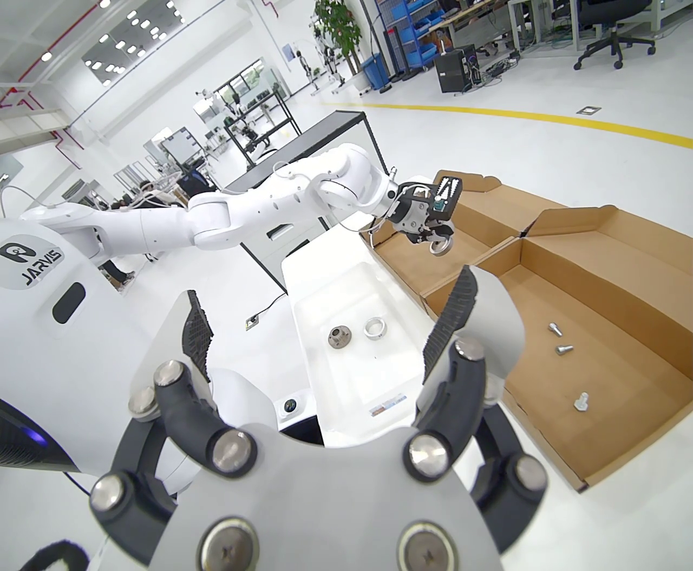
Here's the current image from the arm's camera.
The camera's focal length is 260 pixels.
Prompt: Estimate how far from the lens point (350, 97) is. [metres]
Response: 4.58 m

Prompt: Which has more distance from the camera: point (243, 276) or point (143, 438)?
Response: point (243, 276)

Prompt: in the picture how much farther away point (387, 126) is than point (177, 365)
[metres]
Response: 3.52 m

